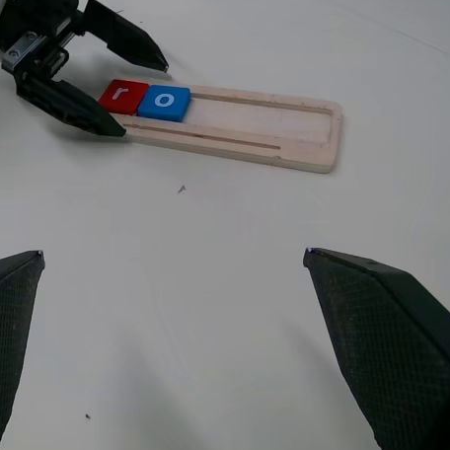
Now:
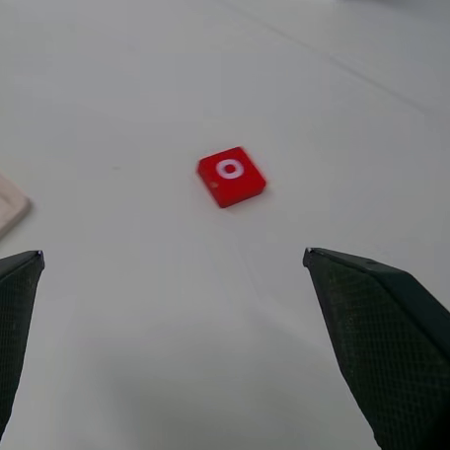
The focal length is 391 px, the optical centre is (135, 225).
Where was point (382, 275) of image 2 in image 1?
on the gripper
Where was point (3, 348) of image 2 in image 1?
on the gripper
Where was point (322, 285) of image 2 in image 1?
on the gripper
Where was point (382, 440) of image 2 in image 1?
on the gripper
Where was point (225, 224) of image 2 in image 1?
out of view
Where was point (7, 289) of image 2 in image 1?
on the gripper
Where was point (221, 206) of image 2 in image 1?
out of view
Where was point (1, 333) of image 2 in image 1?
on the gripper
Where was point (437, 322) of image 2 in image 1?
on the gripper
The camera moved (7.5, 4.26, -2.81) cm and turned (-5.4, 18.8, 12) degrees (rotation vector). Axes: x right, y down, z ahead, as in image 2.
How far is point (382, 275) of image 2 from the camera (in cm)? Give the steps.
Match in image 1: it moves with the camera, so can't triangulate
Depth ~ 7.5 cm
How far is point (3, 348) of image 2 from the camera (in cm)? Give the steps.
Match in image 1: it moves with the camera, so can't triangulate
Depth ~ 7.2 cm
